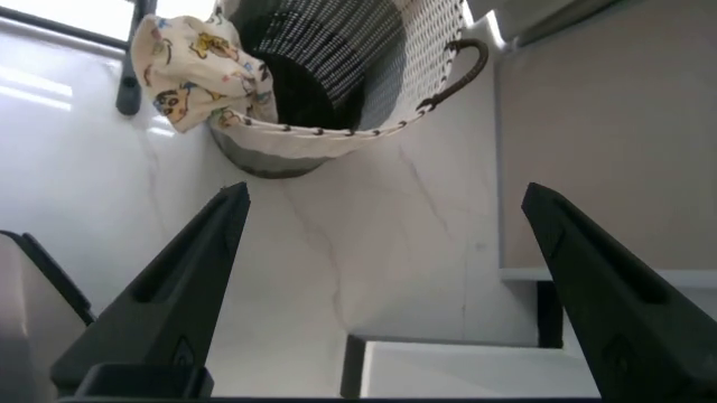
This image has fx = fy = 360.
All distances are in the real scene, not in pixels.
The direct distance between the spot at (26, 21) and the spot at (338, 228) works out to 728 millimeters.
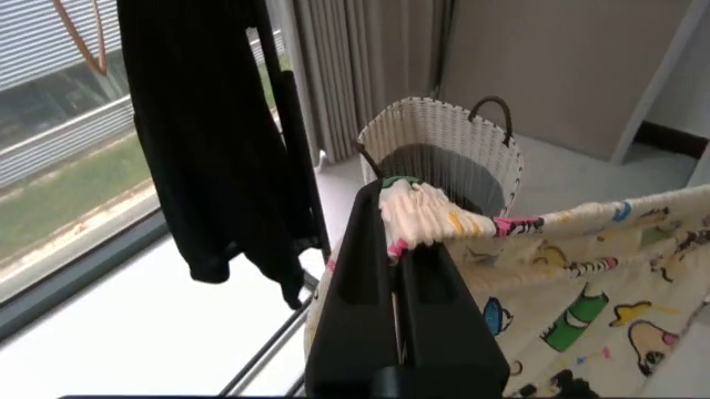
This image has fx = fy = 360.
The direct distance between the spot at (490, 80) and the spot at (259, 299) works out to 1302 millimeters.
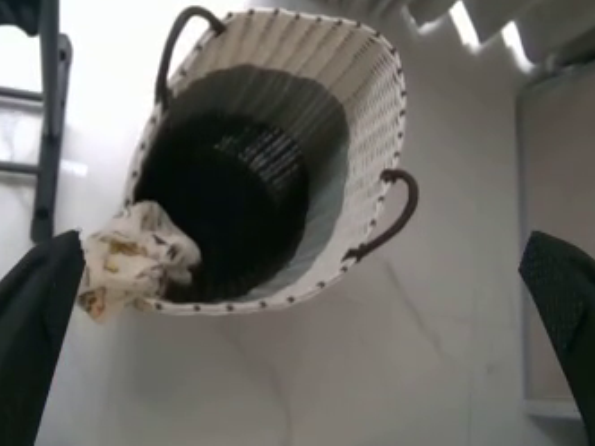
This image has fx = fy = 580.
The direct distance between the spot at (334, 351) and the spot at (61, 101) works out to 729 millimeters.
